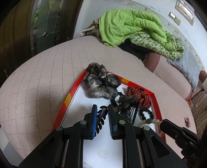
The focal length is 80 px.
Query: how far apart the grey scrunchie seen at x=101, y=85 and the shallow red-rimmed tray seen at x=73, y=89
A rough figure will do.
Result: About 61 mm.
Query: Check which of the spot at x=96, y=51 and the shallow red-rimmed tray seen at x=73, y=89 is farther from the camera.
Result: The spot at x=96, y=51.
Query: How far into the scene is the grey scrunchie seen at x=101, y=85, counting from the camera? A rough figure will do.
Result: About 178 mm.
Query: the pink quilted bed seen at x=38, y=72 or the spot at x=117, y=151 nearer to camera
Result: The spot at x=117, y=151.
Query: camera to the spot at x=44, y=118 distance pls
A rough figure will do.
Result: About 117 mm.
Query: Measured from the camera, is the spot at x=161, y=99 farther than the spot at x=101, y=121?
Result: Yes.
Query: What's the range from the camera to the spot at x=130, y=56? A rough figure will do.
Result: About 516 mm.
